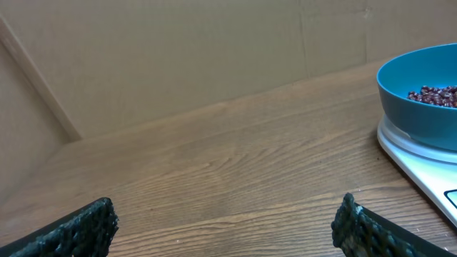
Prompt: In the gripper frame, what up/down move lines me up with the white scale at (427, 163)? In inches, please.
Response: Down 3.0 in

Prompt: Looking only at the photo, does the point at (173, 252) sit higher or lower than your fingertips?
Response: Lower

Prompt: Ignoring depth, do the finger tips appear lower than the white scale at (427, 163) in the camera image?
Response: Yes

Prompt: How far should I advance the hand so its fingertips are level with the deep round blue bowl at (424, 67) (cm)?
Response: 25.2 cm

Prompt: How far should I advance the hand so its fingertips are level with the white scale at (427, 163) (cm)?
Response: 14.4 cm

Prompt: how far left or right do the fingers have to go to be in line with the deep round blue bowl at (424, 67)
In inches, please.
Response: Right 10.6 in

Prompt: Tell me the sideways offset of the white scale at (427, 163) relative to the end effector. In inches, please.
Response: Right 8.7 in

